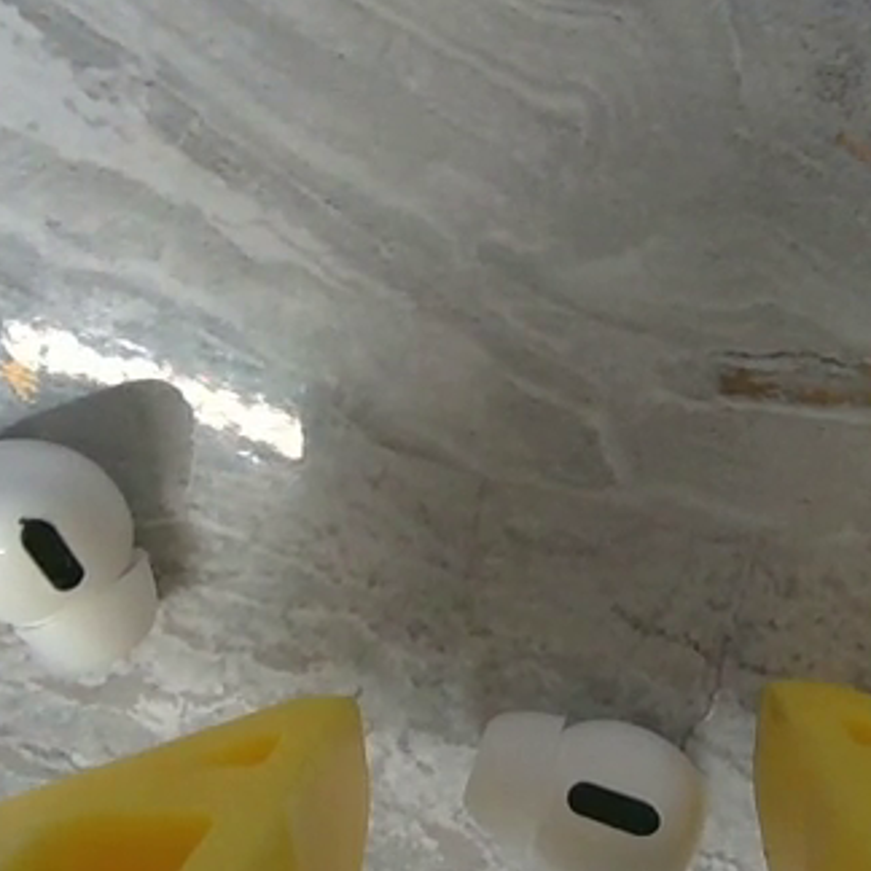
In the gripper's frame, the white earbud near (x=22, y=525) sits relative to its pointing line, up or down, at two centimetres up.
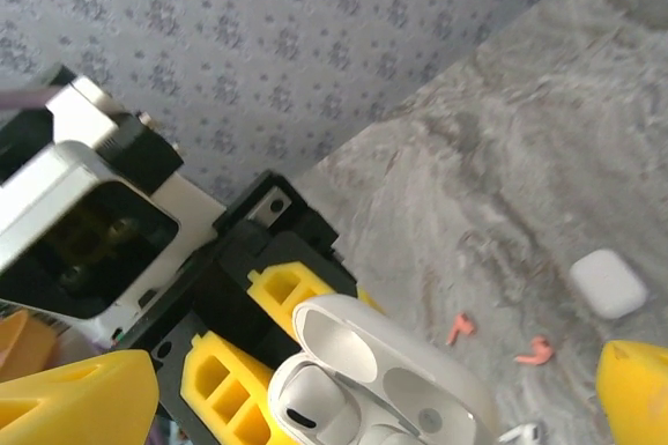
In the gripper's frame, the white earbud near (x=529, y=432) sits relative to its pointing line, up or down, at twenty-four centimetres down.
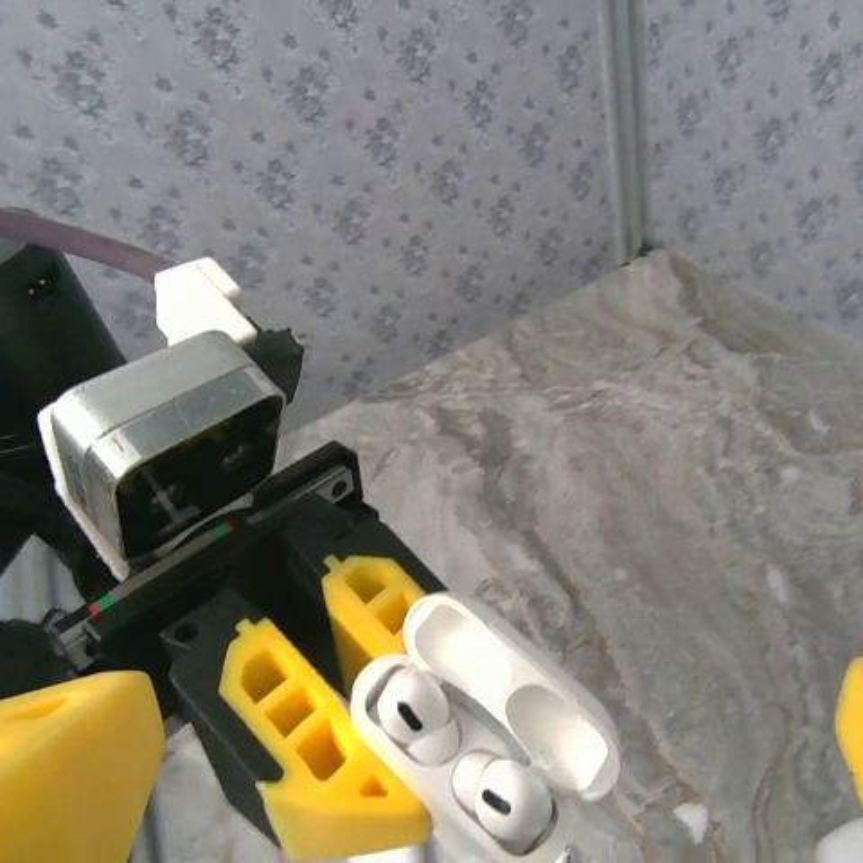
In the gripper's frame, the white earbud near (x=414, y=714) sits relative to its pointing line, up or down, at five centimetres down.
